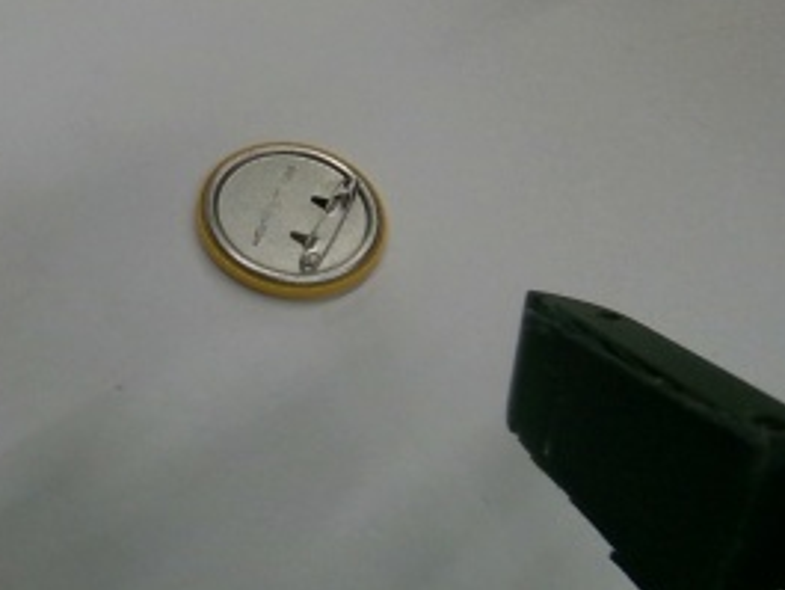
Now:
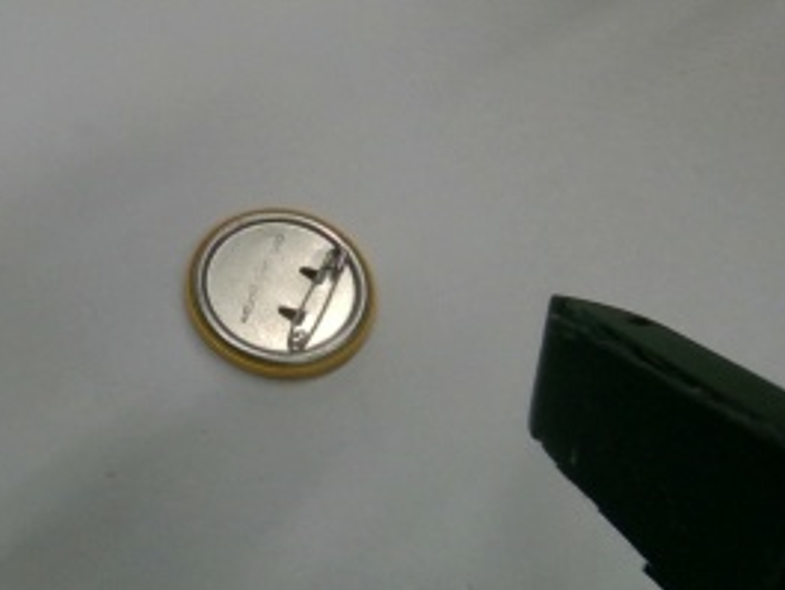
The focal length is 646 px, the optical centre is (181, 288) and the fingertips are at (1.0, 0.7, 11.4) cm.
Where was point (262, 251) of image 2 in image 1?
[273, 180]
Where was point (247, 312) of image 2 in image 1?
[258, 236]
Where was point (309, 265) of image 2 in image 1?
[320, 194]
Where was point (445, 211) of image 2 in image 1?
[453, 152]
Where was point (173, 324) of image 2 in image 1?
[183, 248]
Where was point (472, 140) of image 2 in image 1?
[478, 90]
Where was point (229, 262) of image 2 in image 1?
[240, 190]
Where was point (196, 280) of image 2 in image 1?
[208, 206]
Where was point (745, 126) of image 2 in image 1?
[743, 85]
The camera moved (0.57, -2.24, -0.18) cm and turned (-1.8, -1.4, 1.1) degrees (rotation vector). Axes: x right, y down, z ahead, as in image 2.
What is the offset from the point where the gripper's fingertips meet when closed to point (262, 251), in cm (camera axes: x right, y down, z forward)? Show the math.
In image 1: (273, 180)
Lens distortion: small
Corrected for the turn = (273, 180) rotated by (1.8, 1.4, -1.1) degrees = (287, 157)
Shift in y = 157 - 251 = -94 px
Pixels from centre = 157 - 288 = -131 px
Depth = (focal length × move down - pixels from centre × move ahead) / shift = (646 × (-2.24) - (-131) × (-0.18)) / (-94) = (-1447.04 - 23.58) / (-94) = -1470.62 / (-94) = 15.6 cm
Right of the camera = (x - centre x) × depth / focal length = (262 - 181) × 15.6 / 646 = 2.0 cm
Down from the camera = (y - centre y) × depth / focal length = (251 - 288) × 15.6 / 646 = -0.9 cm
From the fingertips = (right, down, depth) - fingertips = (2.0, -0.9, 15.6) - (1.0, 0.7, 11.4) = (1.0, -1.6, 4.2) cm
If I closed now, would that point be between the fingertips? no
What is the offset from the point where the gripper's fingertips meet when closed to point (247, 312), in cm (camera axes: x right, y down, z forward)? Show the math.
In image 1: (258, 236)
Lens distortion: small
Corrected for the turn = (258, 236) rotated by (1.8, 1.4, -1.1) degrees = (273, 214)
Shift in y = 214 - 312 = -98 px
Pixels from centre = 214 - 288 = -74 px
Depth = (focal length × move down - pixels from centre × move ahead) / shift = (646 × (-2.24) - (-74) × (-0.18)) / (-98) = (-1447.04 - 13.32) / (-98) = -1460.36 / (-98) = 14.9 cm
Right of the camera = (x - centre x) × depth / focal length = (247 - 181) × 14.9 / 646 = 1.5 cm
Down from the camera = (y - centre y) × depth / focal length = (312 - 288) × 14.9 / 646 = 0.6 cm
From the fingertips = (right, down, depth) - fingertips = (1.5, 0.6, 14.9) - (1.0, 0.7, 11.4) = (0.5, -0.1, 3.5) cm
If I closed now, would that point be between the fingertips? no
